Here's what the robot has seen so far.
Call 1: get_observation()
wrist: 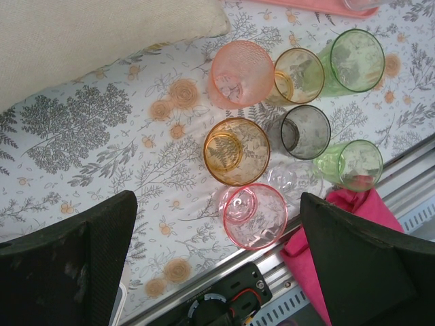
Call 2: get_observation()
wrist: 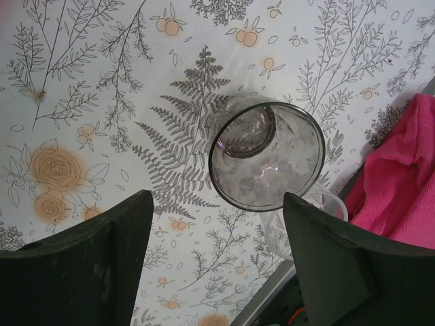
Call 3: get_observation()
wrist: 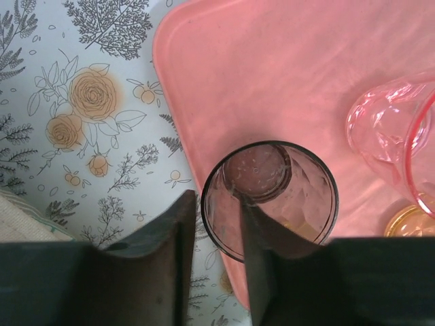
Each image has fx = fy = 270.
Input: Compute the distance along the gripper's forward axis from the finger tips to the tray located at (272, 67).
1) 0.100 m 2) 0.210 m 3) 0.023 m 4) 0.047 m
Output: 1
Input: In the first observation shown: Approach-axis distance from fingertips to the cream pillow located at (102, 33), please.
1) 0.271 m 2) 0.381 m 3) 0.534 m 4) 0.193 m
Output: 4
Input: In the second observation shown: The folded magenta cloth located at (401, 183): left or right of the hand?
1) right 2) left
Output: 1
